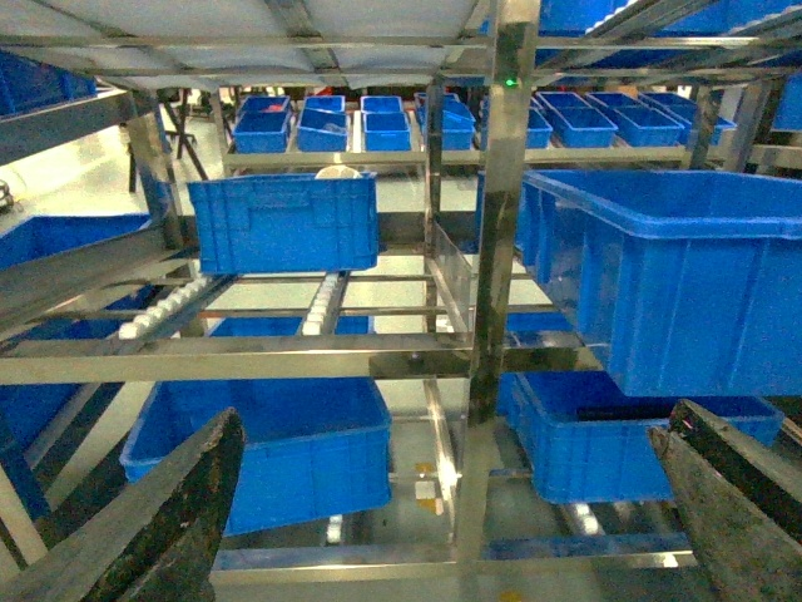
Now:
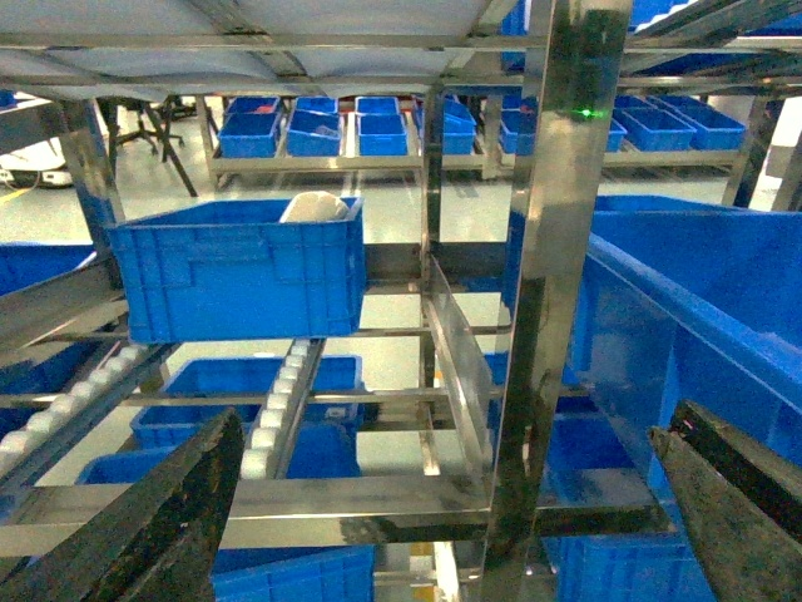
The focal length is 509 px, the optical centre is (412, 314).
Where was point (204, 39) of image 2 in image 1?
[276, 40]
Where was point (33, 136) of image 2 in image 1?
[110, 121]
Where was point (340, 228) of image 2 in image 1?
[363, 184]
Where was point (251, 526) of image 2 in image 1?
[308, 358]
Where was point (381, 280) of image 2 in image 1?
[391, 244]
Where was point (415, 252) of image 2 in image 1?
[420, 220]
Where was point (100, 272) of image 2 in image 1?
[157, 234]
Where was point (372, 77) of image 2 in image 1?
[388, 69]
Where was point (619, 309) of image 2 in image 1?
[562, 221]
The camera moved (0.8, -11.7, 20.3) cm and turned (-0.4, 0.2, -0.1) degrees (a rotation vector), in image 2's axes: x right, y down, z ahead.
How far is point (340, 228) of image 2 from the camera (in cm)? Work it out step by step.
Match in image 1: (363, 184)
Lens distortion: small
Without the rotation = (363, 184) rotated by (0.4, -0.2, 0.1) degrees = (361, 180)
Disparity in y = 180 - 228 = -48 px
Pixels from centre = 180 - 314 = -134 px
Depth = (focal length * move down - pixels from centre * move ahead) / disparity = (509 * (-11.7) - (-134) * 20.3) / (-48) = (-5955.3 - (-2720.2)) / (-48) = -3235.1 / (-48) = 67.4 cm
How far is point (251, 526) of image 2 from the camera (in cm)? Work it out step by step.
Match in image 1: (308, 358)
Lens distortion: small
Without the rotation = (308, 358) rotated by (0.4, -0.2, 0.1) degrees = (306, 354)
Disparity in y = 354 - 526 = -172 px
Pixels from centre = 354 - 314 = 40 px
Depth = (focal length * move down - pixels from centre * move ahead) / disparity = (509 * (-11.7) - 40 * 20.3) / (-172) = (-5955.3 - 812) / (-172) = -6767.3 / (-172) = 39.3 cm
